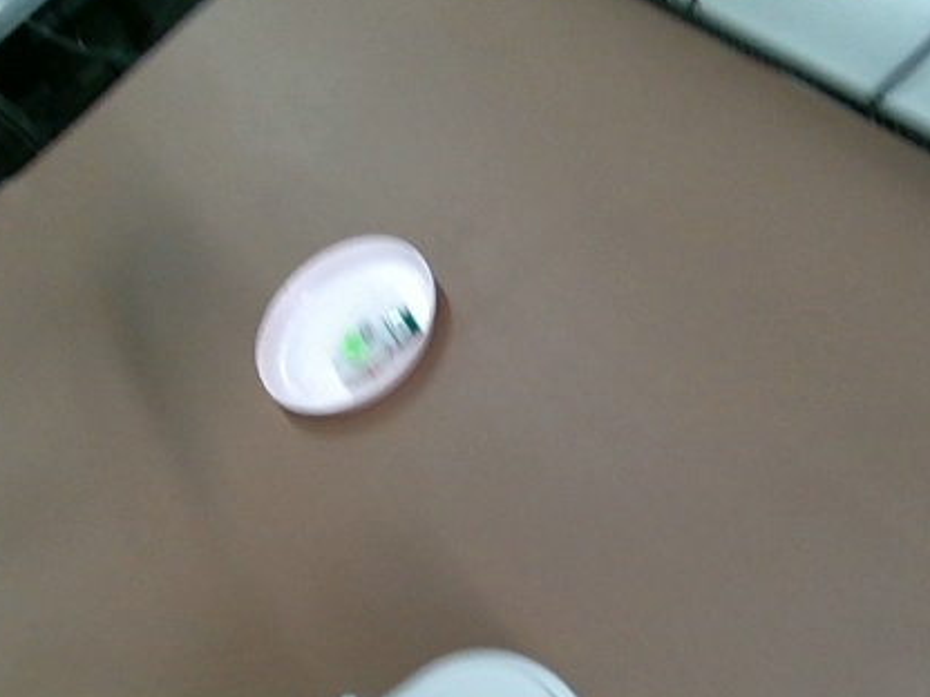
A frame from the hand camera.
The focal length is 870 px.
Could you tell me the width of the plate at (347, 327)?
7.3 in.

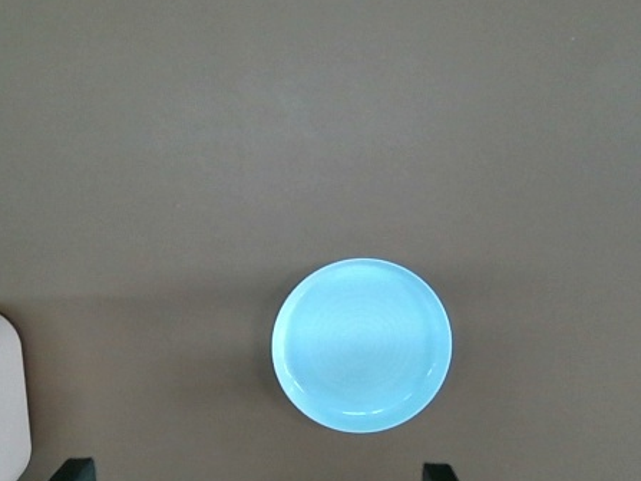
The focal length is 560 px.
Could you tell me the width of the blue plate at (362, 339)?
7.3 in.

